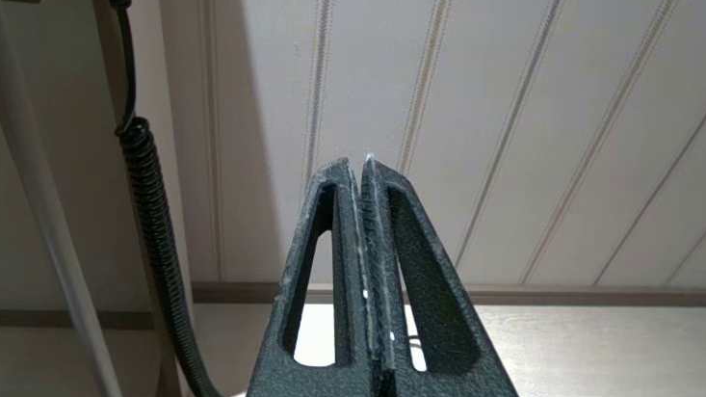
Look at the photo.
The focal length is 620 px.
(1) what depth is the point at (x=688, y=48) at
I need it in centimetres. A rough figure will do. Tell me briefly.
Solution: Its depth is about 73 cm.
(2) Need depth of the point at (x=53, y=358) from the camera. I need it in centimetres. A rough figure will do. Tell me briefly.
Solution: Somewhere near 95 cm.
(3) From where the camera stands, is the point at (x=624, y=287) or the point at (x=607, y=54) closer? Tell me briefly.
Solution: The point at (x=607, y=54) is in front.
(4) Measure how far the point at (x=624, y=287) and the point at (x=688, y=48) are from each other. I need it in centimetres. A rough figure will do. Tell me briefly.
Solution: Just about 51 cm.
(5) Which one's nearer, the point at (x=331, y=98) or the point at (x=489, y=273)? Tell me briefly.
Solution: The point at (x=331, y=98) is in front.
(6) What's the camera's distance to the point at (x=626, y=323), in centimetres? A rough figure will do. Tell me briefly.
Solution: It's 108 cm away.
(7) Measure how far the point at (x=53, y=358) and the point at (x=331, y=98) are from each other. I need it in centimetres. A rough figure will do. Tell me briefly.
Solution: Straight line: 62 cm.
